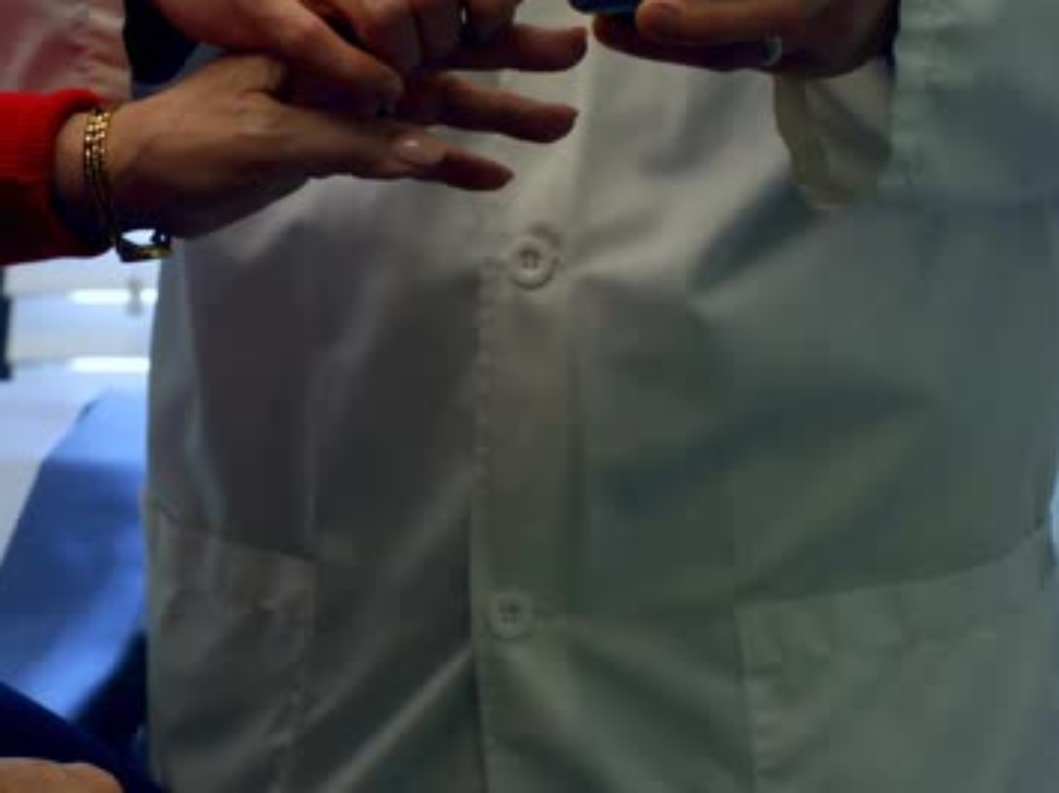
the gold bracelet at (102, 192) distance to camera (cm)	105
